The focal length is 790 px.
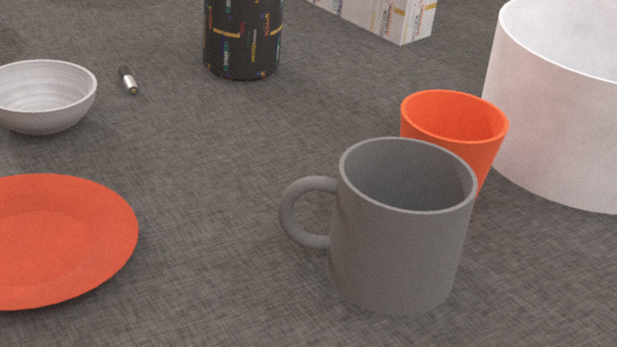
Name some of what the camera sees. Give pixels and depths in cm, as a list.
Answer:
- mug (385, 238): 49.0 cm
- bowl (43, 94): 70.2 cm
- battery (128, 80): 73.8 cm

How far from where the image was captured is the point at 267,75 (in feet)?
2.571

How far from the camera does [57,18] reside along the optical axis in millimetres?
864

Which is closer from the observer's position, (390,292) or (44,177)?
(390,292)

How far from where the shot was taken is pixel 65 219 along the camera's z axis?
0.566 meters

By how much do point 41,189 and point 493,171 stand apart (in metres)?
0.371

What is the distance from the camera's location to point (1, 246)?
53.5 cm

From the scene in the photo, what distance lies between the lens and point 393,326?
514mm

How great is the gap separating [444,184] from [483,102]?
0.100 m

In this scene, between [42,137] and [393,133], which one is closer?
[42,137]

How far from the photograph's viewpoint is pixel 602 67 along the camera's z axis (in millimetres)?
778

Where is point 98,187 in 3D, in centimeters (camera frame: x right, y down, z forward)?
(-15.6, 1.0, 58.6)

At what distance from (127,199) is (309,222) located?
13.9 cm

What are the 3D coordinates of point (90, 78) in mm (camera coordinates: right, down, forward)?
(-188, -82, 683)

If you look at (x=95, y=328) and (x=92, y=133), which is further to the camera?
(x=92, y=133)

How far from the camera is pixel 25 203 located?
57.3 cm

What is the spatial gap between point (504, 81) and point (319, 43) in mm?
274

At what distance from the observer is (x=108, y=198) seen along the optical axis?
22.72 inches
